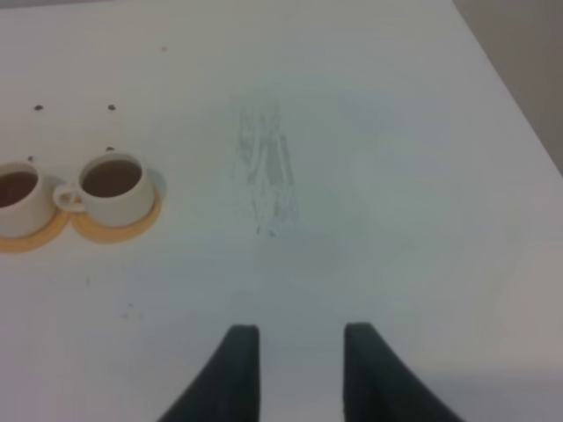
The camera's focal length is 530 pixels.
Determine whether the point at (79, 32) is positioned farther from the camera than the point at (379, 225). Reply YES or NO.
YES
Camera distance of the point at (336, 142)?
Roughly 47.2 centimetres.
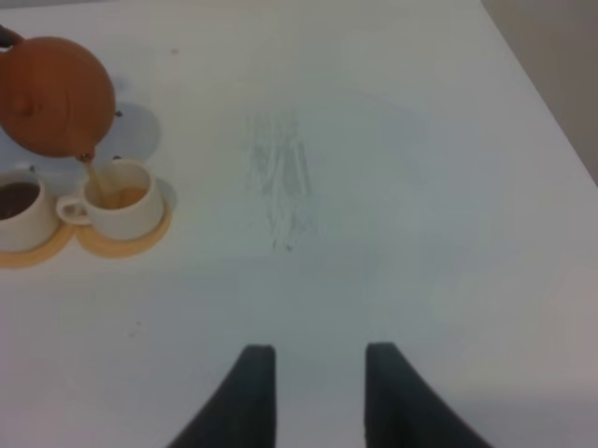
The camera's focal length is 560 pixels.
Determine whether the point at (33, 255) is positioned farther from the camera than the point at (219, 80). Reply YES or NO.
NO
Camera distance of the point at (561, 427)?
Roughly 32.2 centimetres.
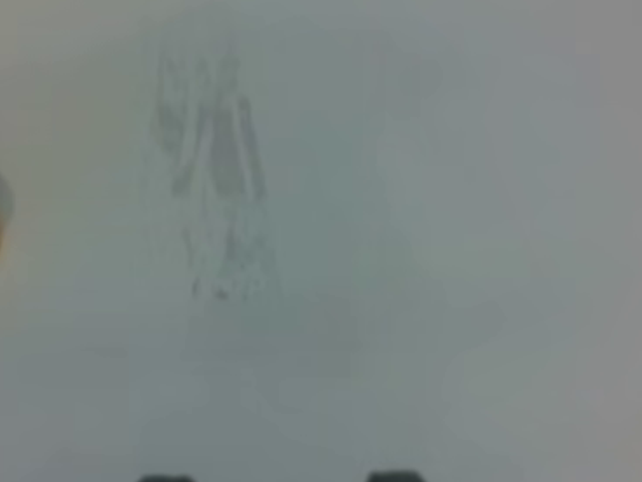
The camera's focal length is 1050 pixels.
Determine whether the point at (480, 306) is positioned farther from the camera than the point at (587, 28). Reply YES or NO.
NO
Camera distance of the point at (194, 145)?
Roughly 45.8 centimetres.
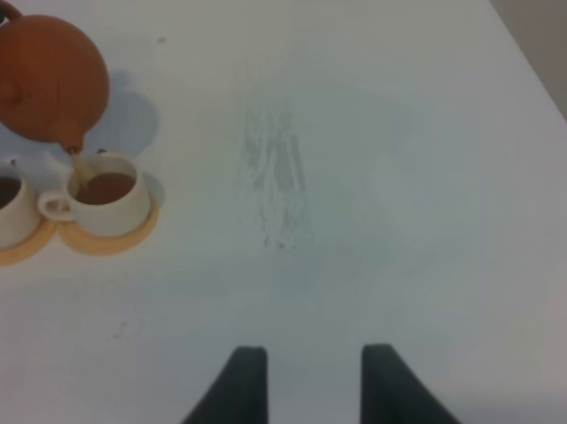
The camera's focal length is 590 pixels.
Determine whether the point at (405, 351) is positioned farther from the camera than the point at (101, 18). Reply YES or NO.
NO
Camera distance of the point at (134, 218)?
Roughly 40.2 centimetres.
